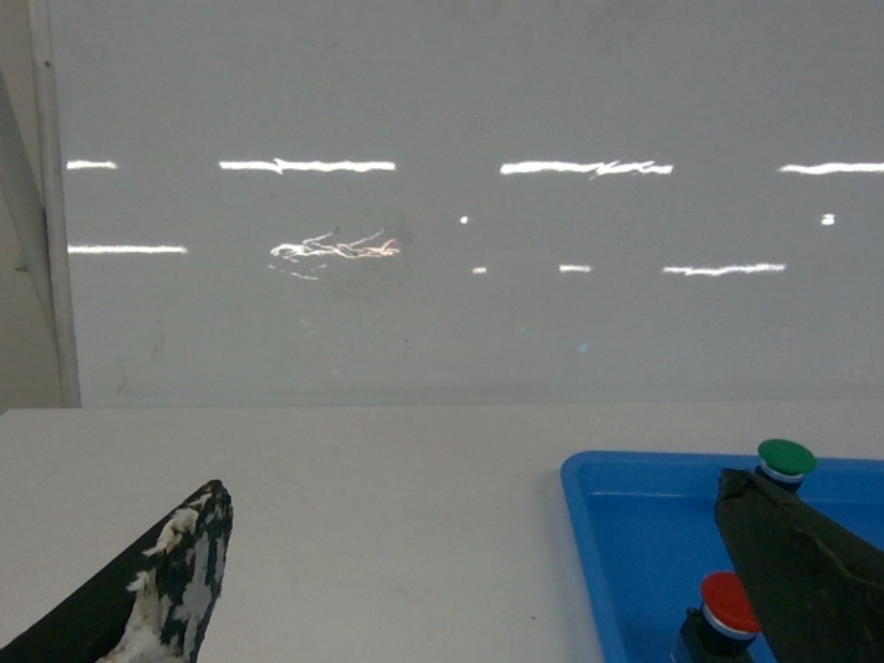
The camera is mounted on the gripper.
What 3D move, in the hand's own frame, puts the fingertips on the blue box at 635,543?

15.0cm to the right, 27.4cm down, 24.0cm forward

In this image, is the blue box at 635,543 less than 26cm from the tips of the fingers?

No

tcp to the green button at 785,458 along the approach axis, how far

25.4cm

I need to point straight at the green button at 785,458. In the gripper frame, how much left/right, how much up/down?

25.0cm to the right, 20.3cm down

